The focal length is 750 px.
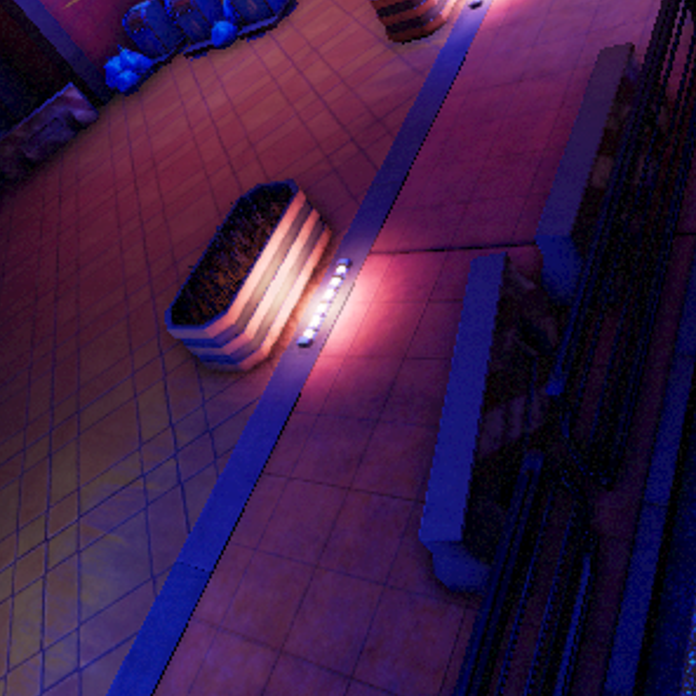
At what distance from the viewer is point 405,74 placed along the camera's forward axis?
35.2ft

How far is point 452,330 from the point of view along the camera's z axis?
717cm

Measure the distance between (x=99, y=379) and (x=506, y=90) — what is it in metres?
6.37

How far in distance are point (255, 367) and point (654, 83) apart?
483 centimetres

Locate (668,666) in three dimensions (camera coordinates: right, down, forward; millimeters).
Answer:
(1971, 1942, 4796)

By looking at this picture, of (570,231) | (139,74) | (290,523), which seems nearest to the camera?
(570,231)

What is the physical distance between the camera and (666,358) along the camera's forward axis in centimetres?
584

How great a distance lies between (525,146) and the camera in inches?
327

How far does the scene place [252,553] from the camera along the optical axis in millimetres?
6752

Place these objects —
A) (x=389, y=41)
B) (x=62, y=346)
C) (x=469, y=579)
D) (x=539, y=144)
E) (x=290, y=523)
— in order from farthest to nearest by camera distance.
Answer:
(x=389, y=41) > (x=62, y=346) > (x=539, y=144) > (x=290, y=523) > (x=469, y=579)

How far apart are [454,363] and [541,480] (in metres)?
1.49

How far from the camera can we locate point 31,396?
10481 millimetres

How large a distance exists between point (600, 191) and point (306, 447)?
11.5 ft

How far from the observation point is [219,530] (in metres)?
7.10

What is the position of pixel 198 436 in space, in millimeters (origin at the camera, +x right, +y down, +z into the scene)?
(-1608, 919, 8110)

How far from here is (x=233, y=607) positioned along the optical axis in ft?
21.3

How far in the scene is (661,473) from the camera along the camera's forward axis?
17.5ft

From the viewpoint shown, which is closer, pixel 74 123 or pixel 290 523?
pixel 290 523

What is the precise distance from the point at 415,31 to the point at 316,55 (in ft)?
7.84

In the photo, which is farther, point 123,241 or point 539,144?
point 123,241

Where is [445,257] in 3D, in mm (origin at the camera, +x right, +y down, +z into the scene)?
(1015, -972, 7855)

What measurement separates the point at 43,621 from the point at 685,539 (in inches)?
235

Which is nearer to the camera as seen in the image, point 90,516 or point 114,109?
point 90,516
